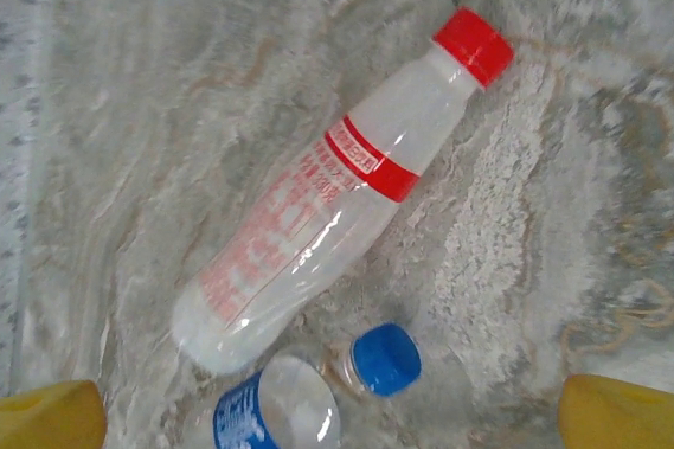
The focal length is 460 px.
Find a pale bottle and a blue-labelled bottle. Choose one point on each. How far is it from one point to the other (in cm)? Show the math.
Pale bottle: at (326, 197), depth: about 18.9 cm
Blue-labelled bottle: at (290, 410), depth: about 23.5 cm
Difference in the image plane: about 10.7 cm
Depth difference = 23.5 - 18.9 = 4.6 cm
Distance = sqrt(difference in the image plane^2 + depth difference^2) = sqrt(10.7^2 + 4.6^2) = 11.6 cm
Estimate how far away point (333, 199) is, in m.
0.189
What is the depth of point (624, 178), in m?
0.181
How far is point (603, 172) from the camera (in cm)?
18.4
